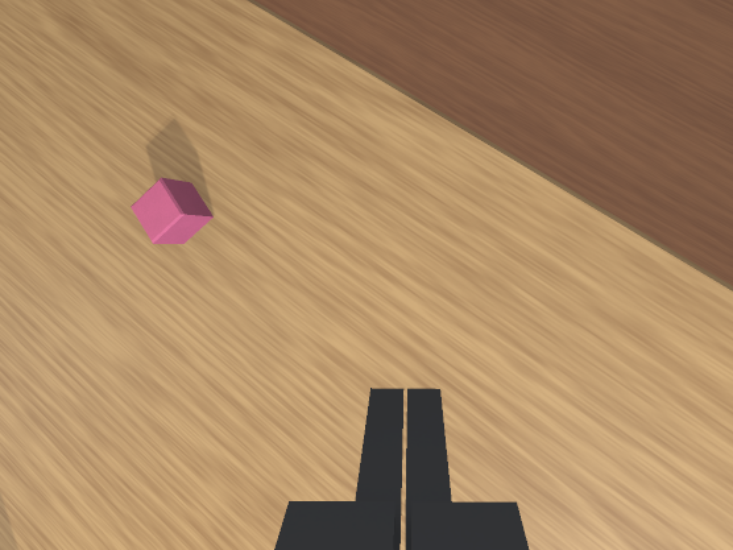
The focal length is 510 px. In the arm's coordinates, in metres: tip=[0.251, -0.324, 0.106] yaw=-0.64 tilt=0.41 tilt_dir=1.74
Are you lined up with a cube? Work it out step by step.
Cube: pixel (172, 211)
Spot straight below the gripper: (470, 345)
Gap right in the image ≈ -0.142 m
Gap up in the image ≈ 0.056 m
Image right, in the arm's axes = (cos(yaw), sin(yaw)) = (cos(-0.64), sin(-0.64)) = (0.802, -0.597)
Image up, in the arm's axes = (-sin(yaw), cos(yaw)) = (0.597, 0.802)
Move = gap right × image right + gap up × image up = -0.142 × (0.802, -0.597) + 0.056 × (0.597, 0.802) = (-0.080, 0.130) m
New position = tip + move = (0.251, -0.324) + (-0.080, 0.130) = (0.171, -0.194) m
Distance to move = √((-0.080)² + 0.130²) = 0.153 m
Lined up (within 0.02 m)? 0.153 ≥ 0.02, so no
